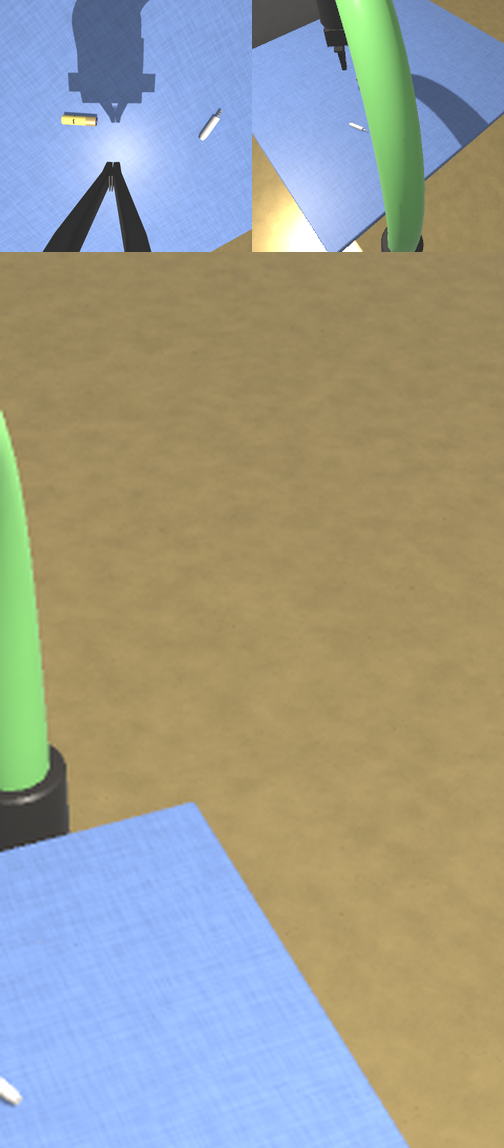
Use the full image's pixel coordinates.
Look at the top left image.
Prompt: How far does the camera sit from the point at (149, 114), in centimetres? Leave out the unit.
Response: 20.9

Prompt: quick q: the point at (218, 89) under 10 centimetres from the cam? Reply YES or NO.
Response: NO

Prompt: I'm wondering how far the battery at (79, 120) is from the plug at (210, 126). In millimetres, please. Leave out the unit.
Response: 203

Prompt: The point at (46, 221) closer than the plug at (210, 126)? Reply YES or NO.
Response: NO

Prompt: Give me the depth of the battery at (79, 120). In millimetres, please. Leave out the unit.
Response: 192

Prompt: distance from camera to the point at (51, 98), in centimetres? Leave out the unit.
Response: 19.8

